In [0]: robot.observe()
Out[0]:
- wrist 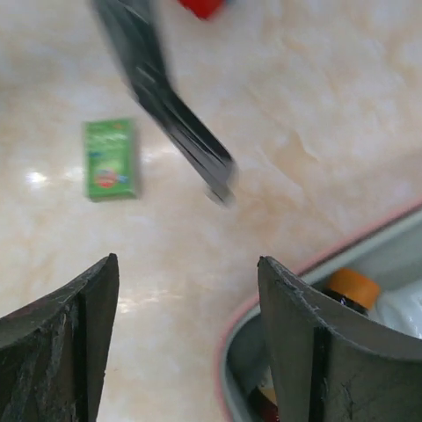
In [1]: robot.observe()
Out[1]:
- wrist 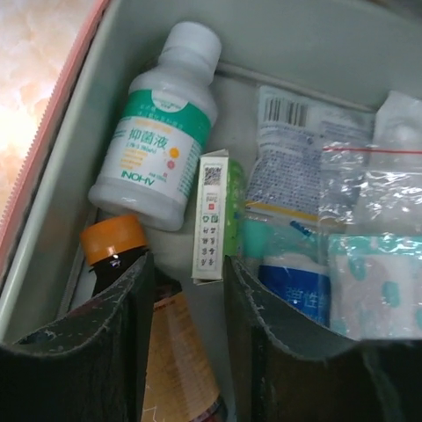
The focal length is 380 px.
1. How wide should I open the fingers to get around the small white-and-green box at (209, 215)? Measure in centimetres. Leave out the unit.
2.2
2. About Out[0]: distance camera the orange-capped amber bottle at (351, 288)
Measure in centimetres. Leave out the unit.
22.2
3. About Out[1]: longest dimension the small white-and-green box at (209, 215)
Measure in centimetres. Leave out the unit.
6.1
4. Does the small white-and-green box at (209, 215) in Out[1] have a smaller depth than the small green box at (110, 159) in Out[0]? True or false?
true
